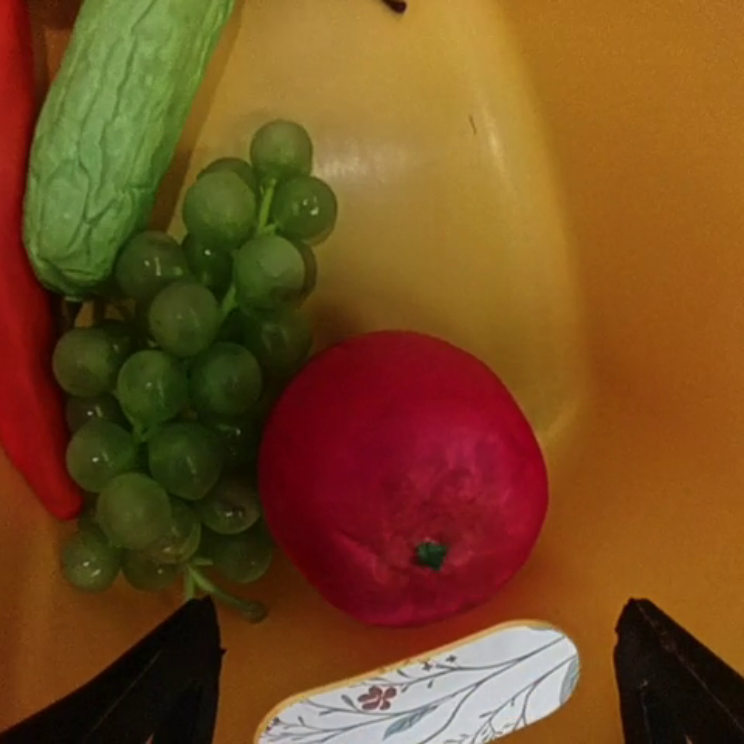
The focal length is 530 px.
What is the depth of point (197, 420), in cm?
12.5
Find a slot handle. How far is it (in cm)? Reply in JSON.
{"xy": [422, 690], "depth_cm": 19.3}
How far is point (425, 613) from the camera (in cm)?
11.1
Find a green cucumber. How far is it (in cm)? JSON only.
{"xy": [113, 124], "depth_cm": 10.3}
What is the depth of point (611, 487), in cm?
15.0
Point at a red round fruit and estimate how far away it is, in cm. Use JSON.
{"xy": [405, 471], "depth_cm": 10.3}
